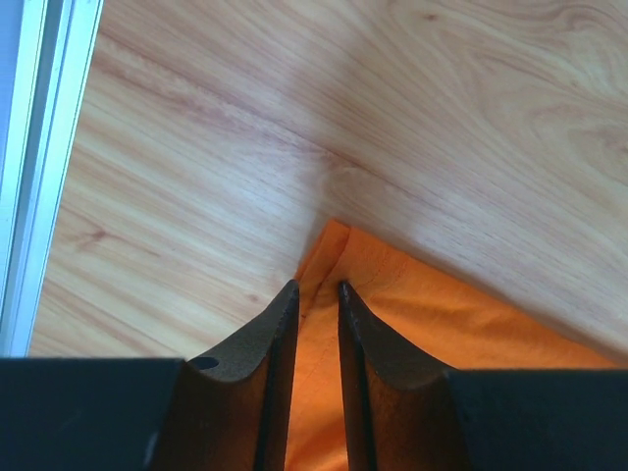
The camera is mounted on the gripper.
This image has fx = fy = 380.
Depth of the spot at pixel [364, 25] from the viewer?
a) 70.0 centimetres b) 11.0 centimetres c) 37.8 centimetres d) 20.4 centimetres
b)
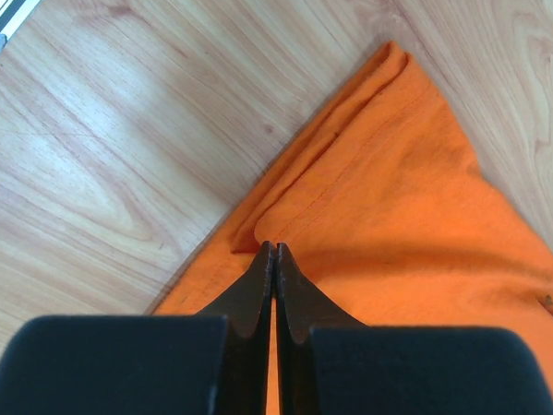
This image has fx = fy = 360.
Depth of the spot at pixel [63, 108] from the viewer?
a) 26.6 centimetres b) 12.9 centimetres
b)
